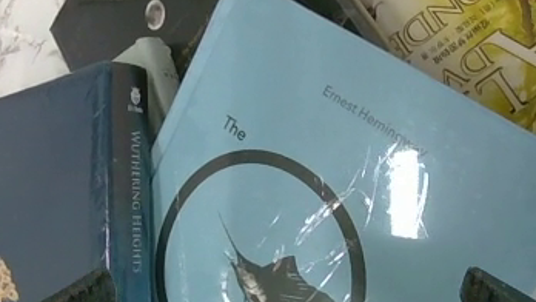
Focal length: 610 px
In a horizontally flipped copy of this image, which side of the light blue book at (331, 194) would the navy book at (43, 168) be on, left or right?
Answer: right
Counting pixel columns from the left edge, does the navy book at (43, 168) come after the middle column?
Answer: no
